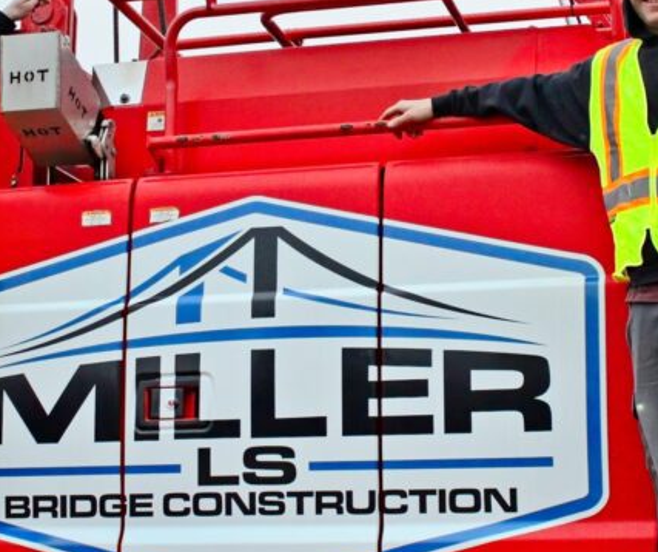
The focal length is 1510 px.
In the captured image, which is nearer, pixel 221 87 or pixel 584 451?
pixel 584 451

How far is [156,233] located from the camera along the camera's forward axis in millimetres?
4936

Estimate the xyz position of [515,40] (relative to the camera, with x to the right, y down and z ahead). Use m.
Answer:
(0.65, -0.82, 5.31)

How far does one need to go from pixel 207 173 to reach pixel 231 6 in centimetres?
57

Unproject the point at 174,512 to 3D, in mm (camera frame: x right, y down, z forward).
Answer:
(-484, 742, 4725)

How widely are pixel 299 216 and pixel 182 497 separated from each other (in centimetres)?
96

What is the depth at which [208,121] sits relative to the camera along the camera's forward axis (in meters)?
5.40

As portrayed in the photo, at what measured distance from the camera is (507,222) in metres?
4.65

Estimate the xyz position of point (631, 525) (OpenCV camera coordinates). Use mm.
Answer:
(876, 722, 4399)

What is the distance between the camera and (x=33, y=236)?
16.7 ft

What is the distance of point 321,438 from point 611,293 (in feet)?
3.21

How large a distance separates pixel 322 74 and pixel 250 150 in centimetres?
38

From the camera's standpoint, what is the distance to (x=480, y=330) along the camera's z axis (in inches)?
180

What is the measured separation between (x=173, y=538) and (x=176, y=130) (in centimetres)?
144

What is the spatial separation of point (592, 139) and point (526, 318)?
57cm

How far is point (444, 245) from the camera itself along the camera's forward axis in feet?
15.3

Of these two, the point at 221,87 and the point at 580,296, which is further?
the point at 221,87

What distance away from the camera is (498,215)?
183 inches

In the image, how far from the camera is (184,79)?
5526 millimetres

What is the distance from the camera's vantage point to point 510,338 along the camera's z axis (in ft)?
14.9
